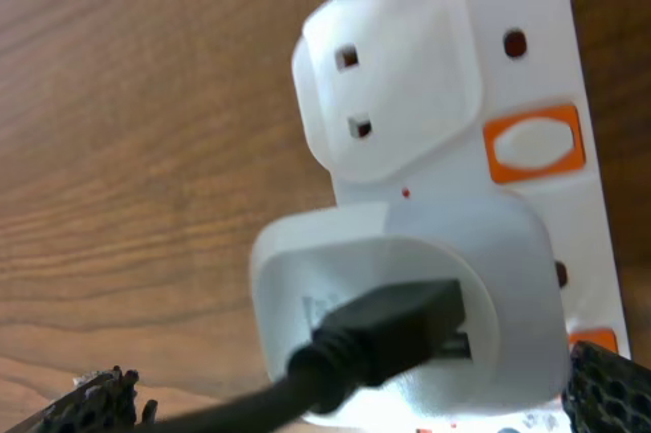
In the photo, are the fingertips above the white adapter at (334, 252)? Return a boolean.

False

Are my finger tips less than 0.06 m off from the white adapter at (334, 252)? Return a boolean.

True

